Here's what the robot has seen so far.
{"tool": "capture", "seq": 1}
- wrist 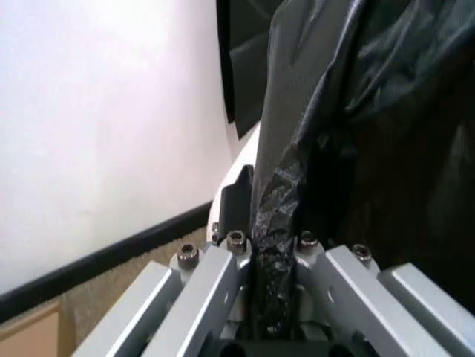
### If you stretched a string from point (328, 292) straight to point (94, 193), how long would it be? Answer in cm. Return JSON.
{"answer_cm": 42.0}

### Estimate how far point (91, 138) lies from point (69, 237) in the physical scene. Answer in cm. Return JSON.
{"answer_cm": 16.5}

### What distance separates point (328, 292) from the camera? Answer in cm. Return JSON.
{"answer_cm": 8.2}

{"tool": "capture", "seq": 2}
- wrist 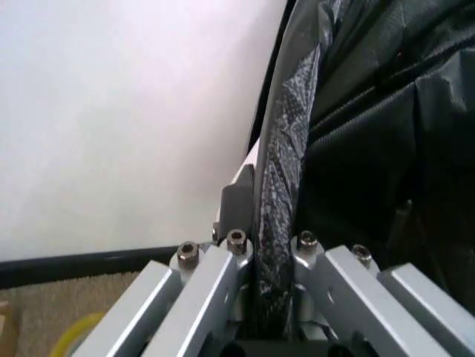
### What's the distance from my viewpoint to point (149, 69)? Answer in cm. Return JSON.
{"answer_cm": 28.7}

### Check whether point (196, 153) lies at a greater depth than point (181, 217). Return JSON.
{"answer": false}

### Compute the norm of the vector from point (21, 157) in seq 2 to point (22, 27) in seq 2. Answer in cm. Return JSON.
{"answer_cm": 12.8}

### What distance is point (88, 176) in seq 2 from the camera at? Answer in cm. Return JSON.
{"answer_cm": 34.1}

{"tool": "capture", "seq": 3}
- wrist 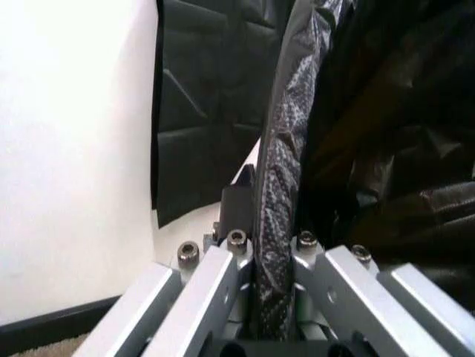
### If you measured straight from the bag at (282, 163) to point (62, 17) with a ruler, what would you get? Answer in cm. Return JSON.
{"answer_cm": 30.6}

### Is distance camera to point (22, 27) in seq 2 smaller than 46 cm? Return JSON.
{"answer": true}

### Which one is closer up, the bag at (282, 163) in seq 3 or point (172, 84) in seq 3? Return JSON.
{"answer": "bag at (282, 163) in seq 3"}

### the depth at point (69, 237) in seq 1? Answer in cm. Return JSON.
{"answer_cm": 42.8}

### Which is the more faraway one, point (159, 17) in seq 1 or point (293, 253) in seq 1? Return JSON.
{"answer": "point (159, 17) in seq 1"}

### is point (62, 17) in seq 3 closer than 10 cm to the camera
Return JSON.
{"answer": false}

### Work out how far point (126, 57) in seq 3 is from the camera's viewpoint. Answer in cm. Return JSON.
{"answer_cm": 31.0}

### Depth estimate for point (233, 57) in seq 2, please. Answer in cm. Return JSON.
{"answer_cm": 31.0}

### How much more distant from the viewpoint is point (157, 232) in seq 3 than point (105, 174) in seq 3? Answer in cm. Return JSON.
{"answer_cm": 8.5}

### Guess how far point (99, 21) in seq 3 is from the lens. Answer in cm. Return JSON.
{"answer_cm": 28.3}

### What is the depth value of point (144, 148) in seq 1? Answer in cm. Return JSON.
{"answer_cm": 40.2}

